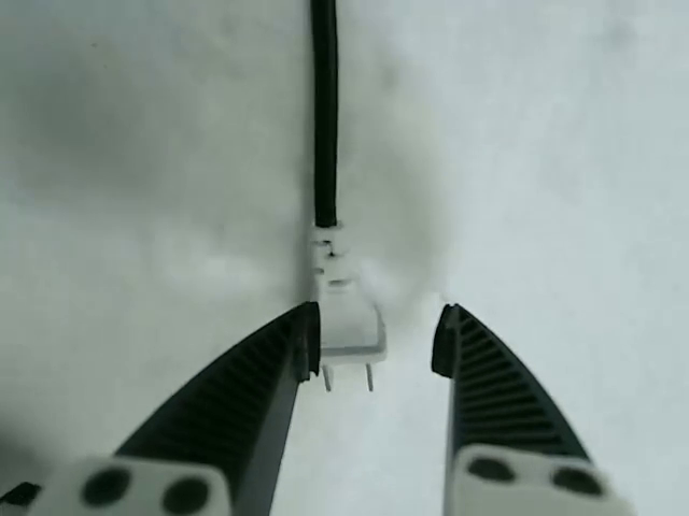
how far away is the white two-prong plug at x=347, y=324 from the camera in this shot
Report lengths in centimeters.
14.4 cm

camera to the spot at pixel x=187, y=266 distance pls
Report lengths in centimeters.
13.7 cm

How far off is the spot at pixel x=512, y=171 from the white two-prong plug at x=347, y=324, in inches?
2.5 in

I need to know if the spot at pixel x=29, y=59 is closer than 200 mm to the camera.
yes

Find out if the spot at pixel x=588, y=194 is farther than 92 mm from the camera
yes

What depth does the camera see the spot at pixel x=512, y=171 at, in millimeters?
120 mm

